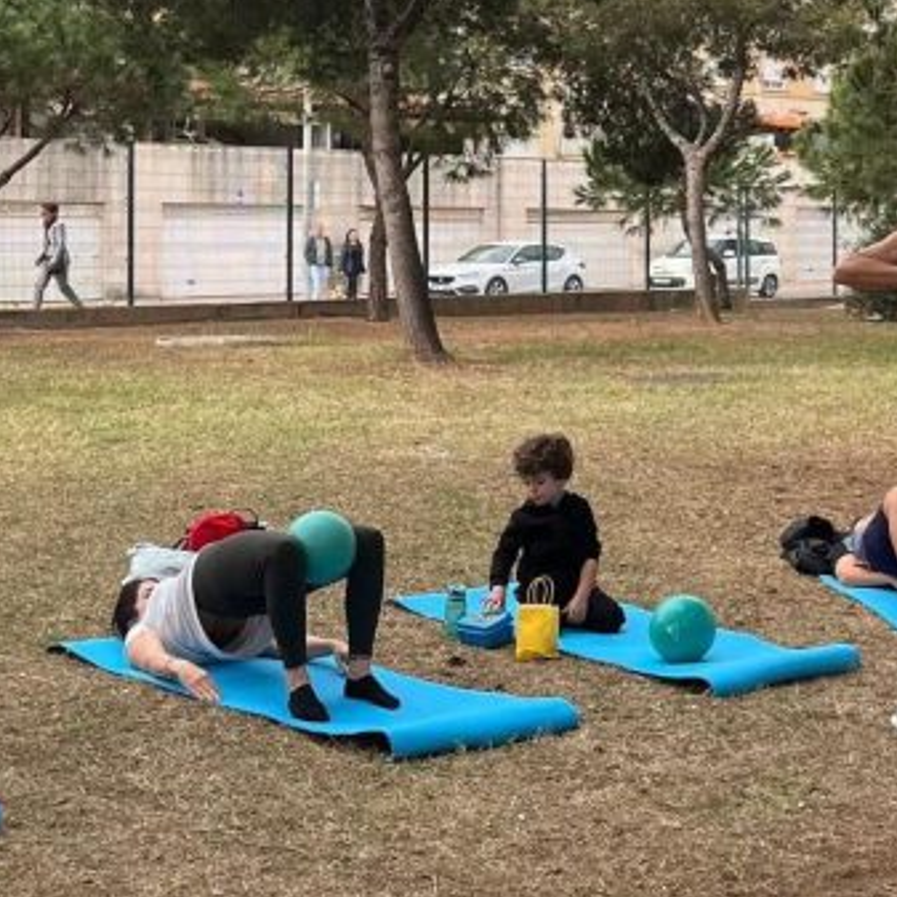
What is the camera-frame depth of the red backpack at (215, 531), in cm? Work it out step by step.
Opposite edges: (176, 545), (255, 515)
Physical size parallel to the image plane ≈ 27.5 cm
Size in pixels = sqrt((255 - 176)^2 + (545 - 515)^2) = 85 px
Focal length ≈ 1900 px
Distance = focal length * physical size / size in pixels = 1900 * 27.5 / 85 = 614.7 cm
